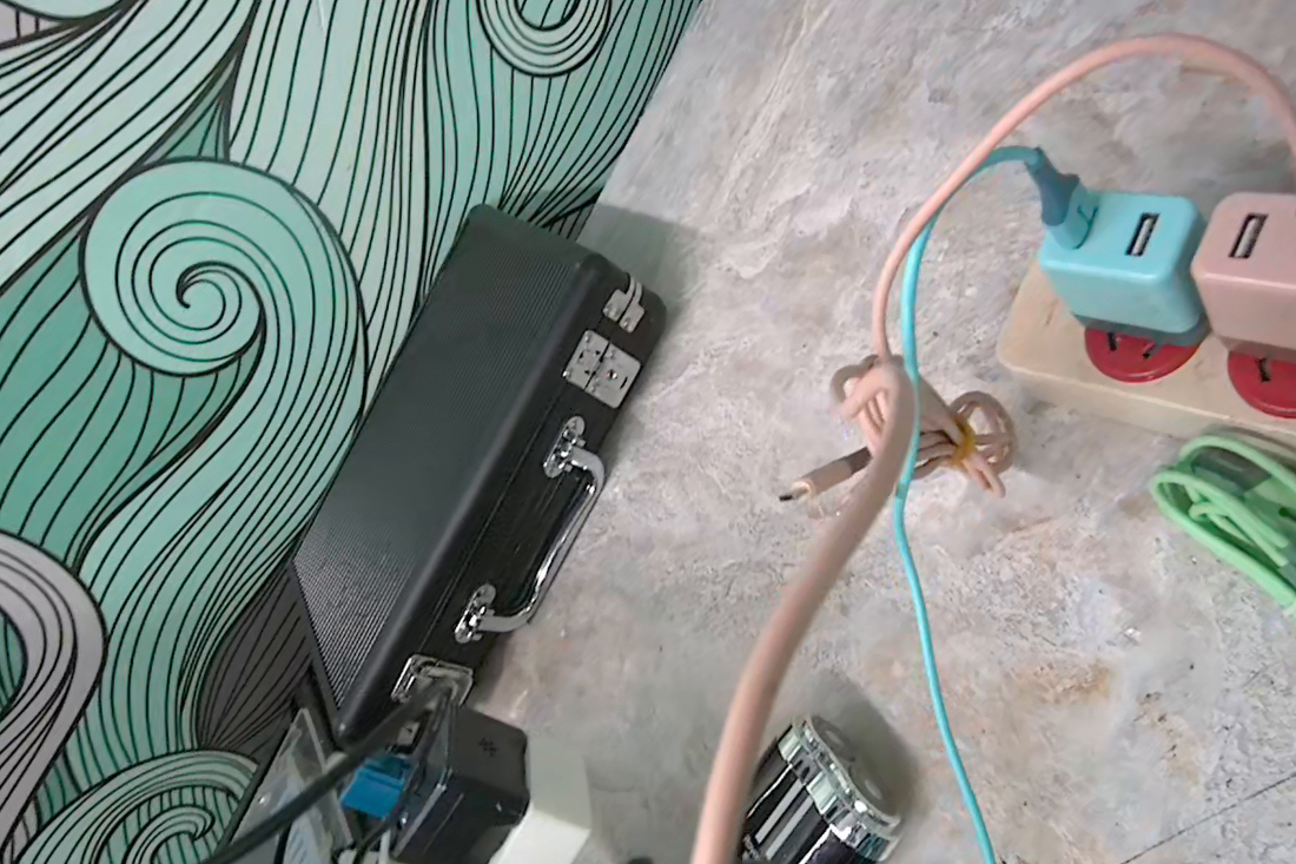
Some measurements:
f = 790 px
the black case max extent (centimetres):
28.8
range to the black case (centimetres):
44.0
